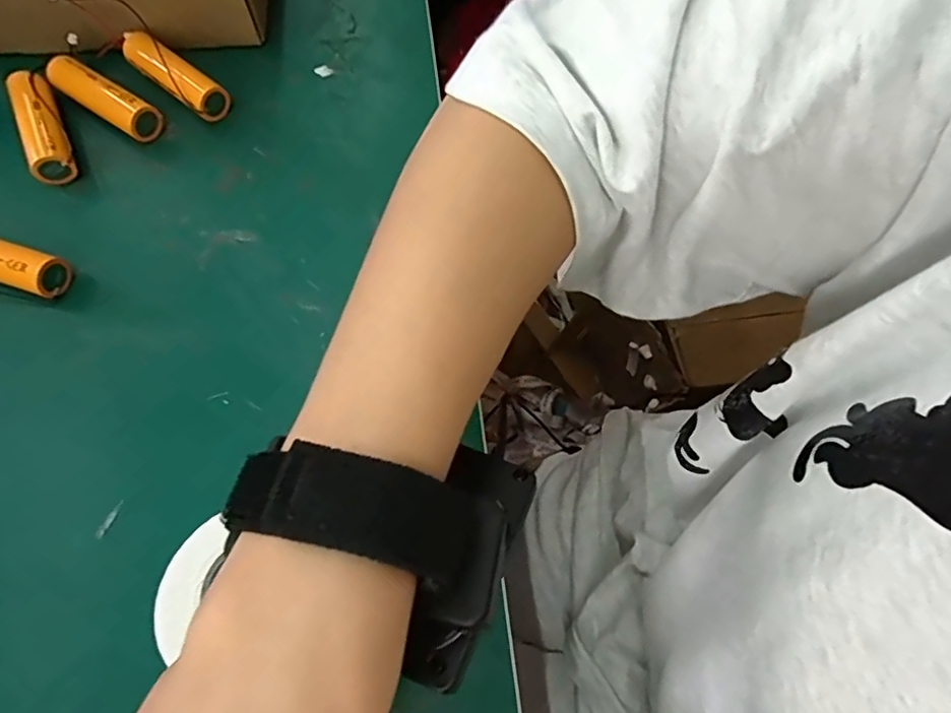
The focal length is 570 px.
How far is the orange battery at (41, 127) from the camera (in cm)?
33.4
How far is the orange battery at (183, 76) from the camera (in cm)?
35.0
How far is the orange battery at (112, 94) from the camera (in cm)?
34.4
